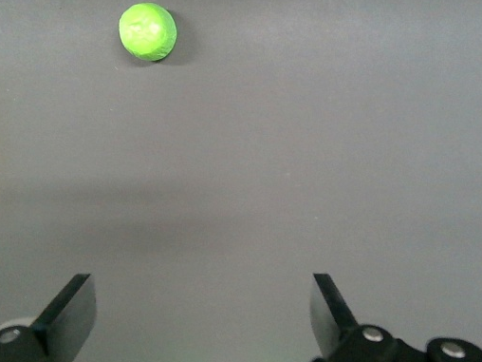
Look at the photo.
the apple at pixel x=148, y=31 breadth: 0.079m
